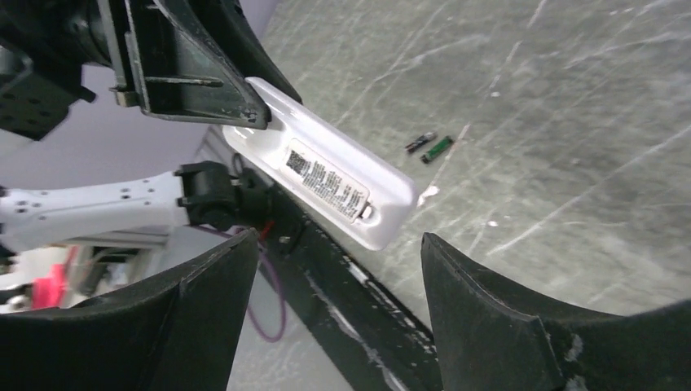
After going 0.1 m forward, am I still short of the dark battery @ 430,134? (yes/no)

yes

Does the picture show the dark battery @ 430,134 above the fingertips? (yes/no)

yes

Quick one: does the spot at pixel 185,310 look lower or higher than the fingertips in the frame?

lower

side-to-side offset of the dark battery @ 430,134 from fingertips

0.099 m to the right

